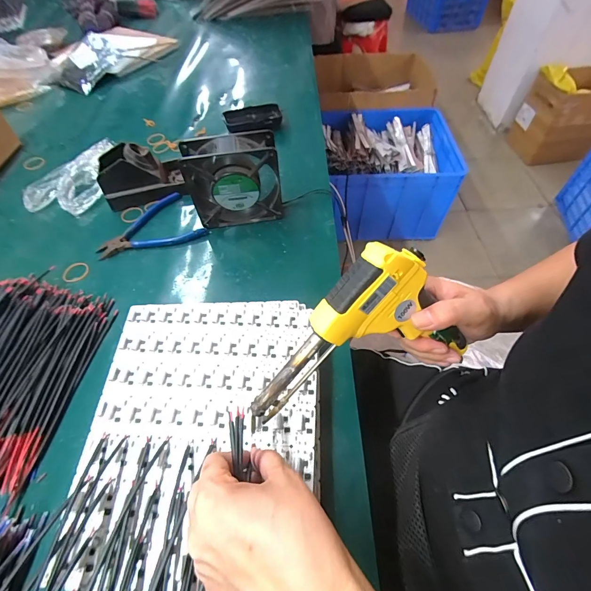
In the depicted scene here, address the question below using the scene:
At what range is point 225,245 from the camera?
47.1 cm

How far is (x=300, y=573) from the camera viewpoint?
0.165 meters

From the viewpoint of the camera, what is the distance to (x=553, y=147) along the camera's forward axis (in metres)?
1.820

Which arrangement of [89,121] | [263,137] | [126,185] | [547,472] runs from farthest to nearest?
[89,121], [126,185], [263,137], [547,472]

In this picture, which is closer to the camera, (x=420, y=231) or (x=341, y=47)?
(x=420, y=231)

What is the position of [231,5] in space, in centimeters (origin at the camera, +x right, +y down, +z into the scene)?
(-19.7, -88.9, 99.2)

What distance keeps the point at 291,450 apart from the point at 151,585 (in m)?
0.132

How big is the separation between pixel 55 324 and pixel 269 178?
0.352 metres

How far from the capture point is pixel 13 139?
0.639 meters

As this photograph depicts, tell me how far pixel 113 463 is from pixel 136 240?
30.3cm

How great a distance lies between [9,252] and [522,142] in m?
2.375

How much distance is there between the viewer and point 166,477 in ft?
0.877

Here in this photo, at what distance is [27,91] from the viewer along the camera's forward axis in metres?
0.756

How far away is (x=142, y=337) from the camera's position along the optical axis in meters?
0.346

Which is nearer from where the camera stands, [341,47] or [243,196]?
[243,196]

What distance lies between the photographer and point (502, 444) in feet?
0.699

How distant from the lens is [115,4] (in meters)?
1.070

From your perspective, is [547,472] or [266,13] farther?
[266,13]

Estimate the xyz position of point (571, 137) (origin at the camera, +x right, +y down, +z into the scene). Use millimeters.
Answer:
(1511, -867, 1769)

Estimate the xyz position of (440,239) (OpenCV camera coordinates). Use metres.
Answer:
(0.721, -0.278, 1.611)

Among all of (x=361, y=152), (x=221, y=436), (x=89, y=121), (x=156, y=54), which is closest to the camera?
(x=221, y=436)

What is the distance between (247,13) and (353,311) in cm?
119.4

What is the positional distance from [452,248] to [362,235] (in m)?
0.474
